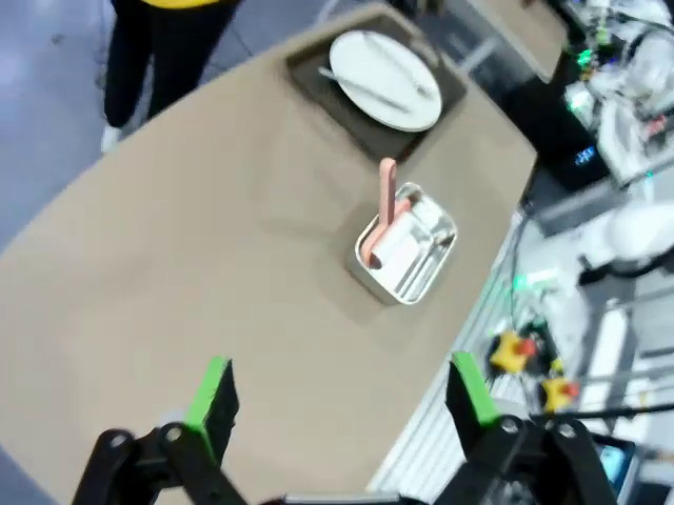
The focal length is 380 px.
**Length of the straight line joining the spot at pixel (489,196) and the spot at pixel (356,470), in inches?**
About 23.3 inches

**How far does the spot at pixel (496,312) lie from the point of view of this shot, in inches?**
About 34.5 inches

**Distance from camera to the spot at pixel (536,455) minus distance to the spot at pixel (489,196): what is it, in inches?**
About -26.6 inches

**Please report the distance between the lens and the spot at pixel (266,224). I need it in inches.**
About 21.2 inches

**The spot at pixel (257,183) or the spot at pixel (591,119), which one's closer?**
The spot at pixel (257,183)

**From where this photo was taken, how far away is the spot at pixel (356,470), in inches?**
About 19.1 inches

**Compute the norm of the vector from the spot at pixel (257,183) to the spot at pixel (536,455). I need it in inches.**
About 20.5 inches

